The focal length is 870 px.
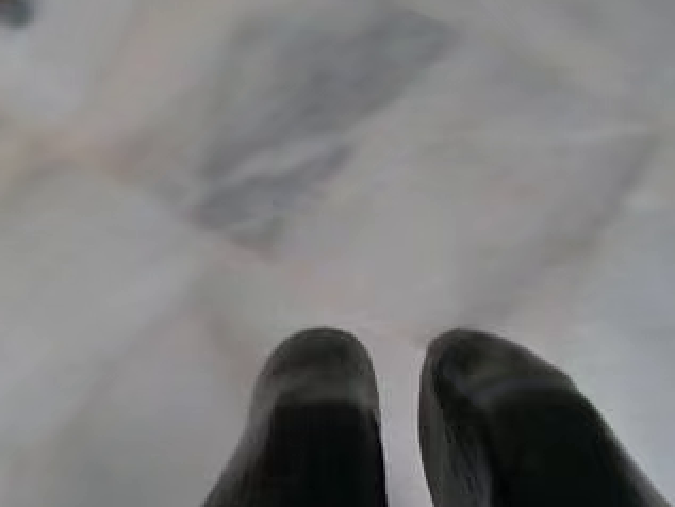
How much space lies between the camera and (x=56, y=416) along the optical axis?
66.0cm

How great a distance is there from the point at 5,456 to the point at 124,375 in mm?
113

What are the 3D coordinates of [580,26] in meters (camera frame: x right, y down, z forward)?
(0.215, -0.201, 0.796)

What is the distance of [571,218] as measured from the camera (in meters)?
0.699

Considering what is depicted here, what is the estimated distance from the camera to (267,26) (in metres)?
0.776

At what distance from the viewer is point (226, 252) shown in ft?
2.281

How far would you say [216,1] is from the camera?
0.786 m

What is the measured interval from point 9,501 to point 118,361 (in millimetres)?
136

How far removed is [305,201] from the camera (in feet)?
2.316

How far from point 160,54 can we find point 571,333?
42.6 cm

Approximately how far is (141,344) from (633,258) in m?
0.391

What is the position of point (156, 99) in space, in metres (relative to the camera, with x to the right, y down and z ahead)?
(-0.161, -0.136, 0.758)

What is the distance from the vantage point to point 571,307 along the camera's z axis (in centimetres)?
66.4

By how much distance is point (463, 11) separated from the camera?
78.3cm

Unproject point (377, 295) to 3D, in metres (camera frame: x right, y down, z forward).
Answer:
(0.030, 0.033, 0.671)

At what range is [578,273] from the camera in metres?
0.676

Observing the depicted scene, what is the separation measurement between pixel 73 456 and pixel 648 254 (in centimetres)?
47.5
